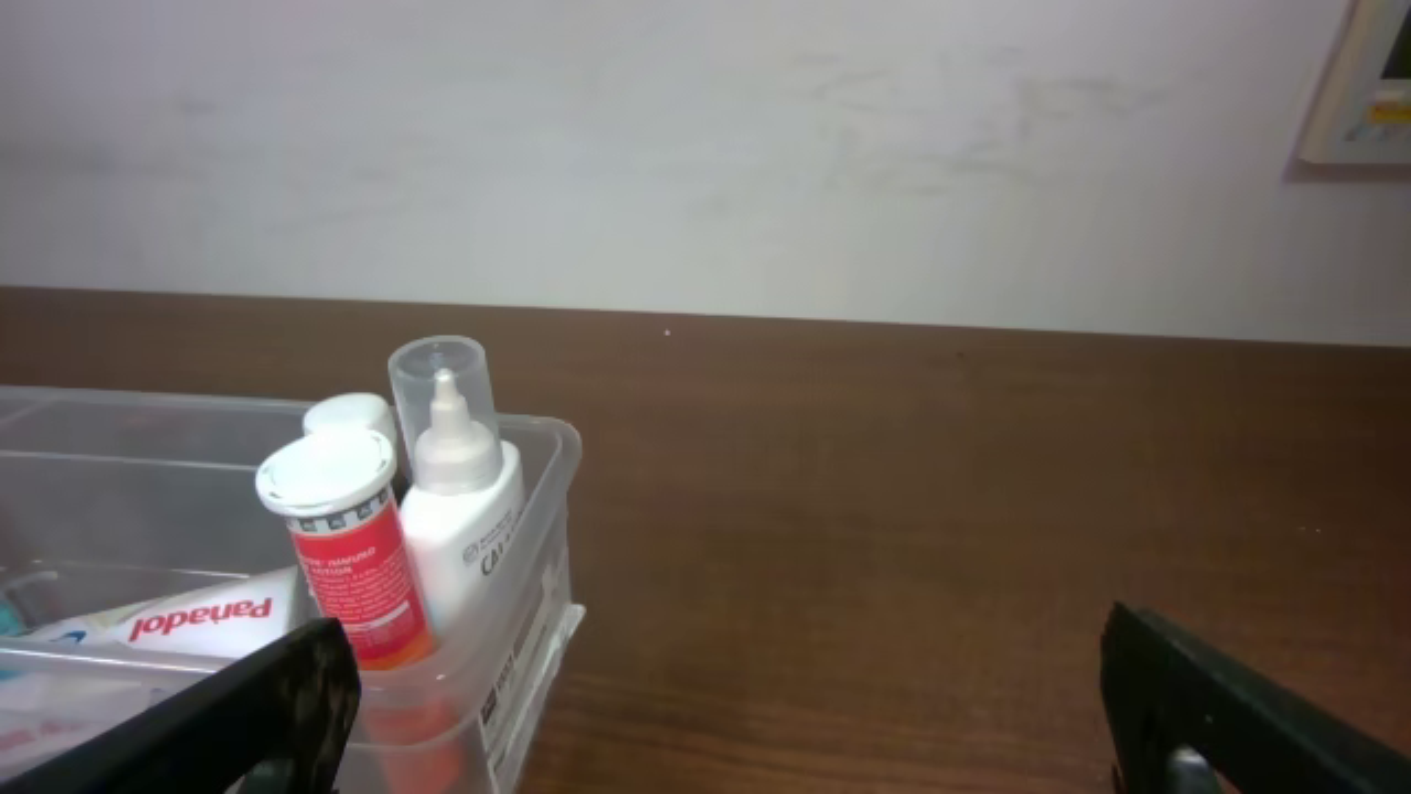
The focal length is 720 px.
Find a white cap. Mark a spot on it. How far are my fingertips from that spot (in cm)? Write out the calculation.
Where the fingertips would meet: at (697, 657), depth: about 9.5 cm
White cap: at (457, 464), depth: about 23.7 cm
Forward = object depth - fingertip depth = 23.7 - 9.5 = 14.2 cm
Right of the fingertips: about -8.0 cm
Down from the fingertips: about -1.2 cm
Total distance = sqrt(forward^2 + right^2 + down^2) = sqrt(14.2^2 + (-8.0)^2 + (-1.2)^2) = 16.3 cm
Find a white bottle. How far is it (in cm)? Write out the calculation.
Position in the image: (464, 506)
Edge pixels: (435, 633), (480, 422)
Span in the image = sqrt((480 - 435)^2 + (633 - 422)^2) = 216 px
True span: about 7.3 cm
Distance from the camera = focal length * true span / span in the image = 720 * 7.3 / 216 = 24.3 cm
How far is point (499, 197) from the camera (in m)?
0.613
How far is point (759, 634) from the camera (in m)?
0.317
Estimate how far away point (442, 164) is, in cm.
60.5
